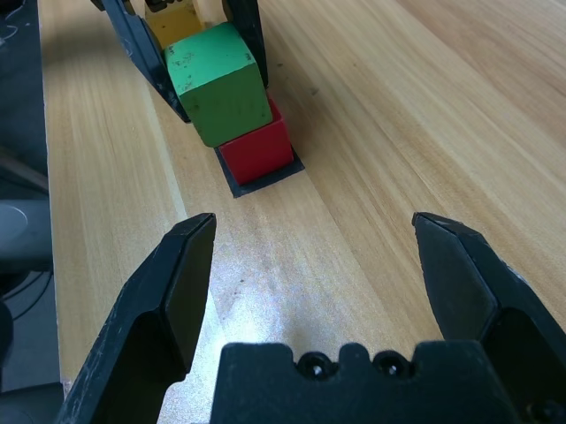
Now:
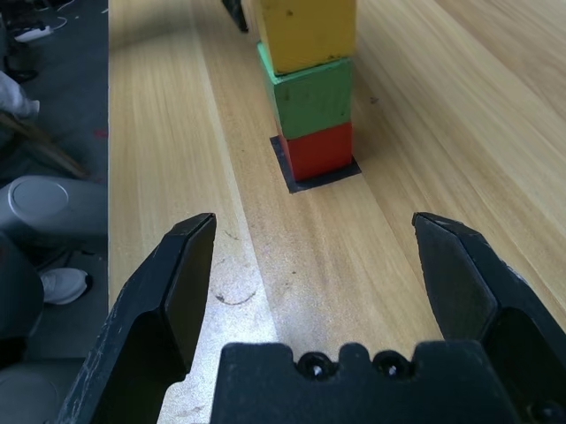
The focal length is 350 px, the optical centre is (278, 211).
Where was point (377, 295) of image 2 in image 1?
[325, 295]
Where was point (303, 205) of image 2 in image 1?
[248, 209]
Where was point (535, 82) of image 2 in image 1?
[473, 57]
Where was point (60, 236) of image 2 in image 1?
[24, 260]
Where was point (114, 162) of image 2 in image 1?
[55, 184]
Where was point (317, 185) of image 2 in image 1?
[260, 186]
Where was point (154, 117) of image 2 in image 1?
[93, 131]
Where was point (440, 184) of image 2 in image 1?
[384, 172]
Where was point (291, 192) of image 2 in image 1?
[235, 196]
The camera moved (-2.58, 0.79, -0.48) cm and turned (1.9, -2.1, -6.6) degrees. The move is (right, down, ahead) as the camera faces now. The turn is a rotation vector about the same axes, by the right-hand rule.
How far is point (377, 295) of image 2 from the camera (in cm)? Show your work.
In image 1: (325, 295)
Lens distortion: small
Without the rotation = (325, 295) rotated by (-1.9, 2.1, 6.6) degrees = (328, 313)
Shift in x = 328 - 377 = -49 px
Pixels from centre = 328 - 278 = 50 px
Depth = (focal length * move right - pixels from centre * move ahead) / shift = (350 * (-2.58) - 50 * (-0.48)) / (-49) = (-903 - (-24)) / (-49) = -879 / (-49) = 17.9 cm
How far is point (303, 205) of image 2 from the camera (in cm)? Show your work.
In image 1: (248, 209)
Lens distortion: small
Without the rotation = (248, 209) rotated by (-1.9, 2.1, 6.6) degrees = (261, 218)
Shift in x = 261 - 303 = -42 px
Pixels from centre = 261 - 278 = -17 px
Depth = (focal length * move right - pixels from centre * move ahead) / shift = (350 * (-2.58) - (-17) * (-0.48)) / (-42) = (-903 - 8.16) / (-42) = -911.16 / (-42) = 21.7 cm
